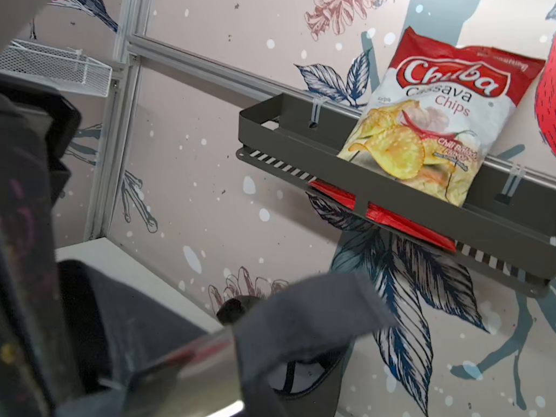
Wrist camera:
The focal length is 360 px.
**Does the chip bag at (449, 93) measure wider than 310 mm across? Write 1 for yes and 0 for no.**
0

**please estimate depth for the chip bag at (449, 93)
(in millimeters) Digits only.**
446

